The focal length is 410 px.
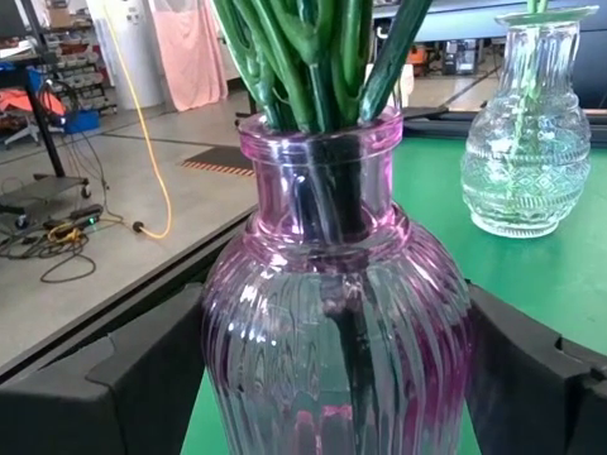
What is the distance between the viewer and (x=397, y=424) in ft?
0.244

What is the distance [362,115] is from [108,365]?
57mm

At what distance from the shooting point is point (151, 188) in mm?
2940

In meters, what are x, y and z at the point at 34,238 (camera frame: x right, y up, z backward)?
(-1.612, -0.064, -2.363)

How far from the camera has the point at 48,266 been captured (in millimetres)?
2064

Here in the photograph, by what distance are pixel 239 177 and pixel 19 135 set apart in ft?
9.007

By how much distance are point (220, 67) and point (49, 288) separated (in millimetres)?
4532

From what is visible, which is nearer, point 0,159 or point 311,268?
point 311,268

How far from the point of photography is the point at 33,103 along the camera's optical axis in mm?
2787

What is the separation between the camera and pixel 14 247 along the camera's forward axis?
2303 mm

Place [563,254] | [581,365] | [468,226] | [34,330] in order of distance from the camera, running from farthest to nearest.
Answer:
[34,330] > [468,226] > [563,254] > [581,365]

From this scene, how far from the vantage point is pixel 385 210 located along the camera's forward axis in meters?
0.076

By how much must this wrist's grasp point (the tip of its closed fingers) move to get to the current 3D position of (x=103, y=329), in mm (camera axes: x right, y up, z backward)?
(-111, -34, -100)

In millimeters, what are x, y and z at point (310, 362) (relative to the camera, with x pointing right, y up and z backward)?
(1, -23, -70)

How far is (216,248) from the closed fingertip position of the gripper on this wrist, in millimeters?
181

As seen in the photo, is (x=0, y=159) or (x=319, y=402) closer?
(x=319, y=402)

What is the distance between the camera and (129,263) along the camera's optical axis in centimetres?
201.9

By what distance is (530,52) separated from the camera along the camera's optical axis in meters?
0.237

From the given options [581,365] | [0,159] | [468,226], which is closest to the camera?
[581,365]

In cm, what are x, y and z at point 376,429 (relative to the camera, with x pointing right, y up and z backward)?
(1.3, -3.6, -7.3)

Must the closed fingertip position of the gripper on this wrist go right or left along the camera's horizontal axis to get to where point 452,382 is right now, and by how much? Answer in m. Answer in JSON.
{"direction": "right", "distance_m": 0.024}

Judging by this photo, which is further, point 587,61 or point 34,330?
point 34,330

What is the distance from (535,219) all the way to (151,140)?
14.519 ft

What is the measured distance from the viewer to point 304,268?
0.073 meters

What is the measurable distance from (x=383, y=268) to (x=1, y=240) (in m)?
2.919

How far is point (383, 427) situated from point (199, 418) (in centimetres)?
12.3

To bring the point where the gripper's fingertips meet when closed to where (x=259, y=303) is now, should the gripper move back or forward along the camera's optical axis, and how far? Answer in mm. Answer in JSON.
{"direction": "back", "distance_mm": 36}
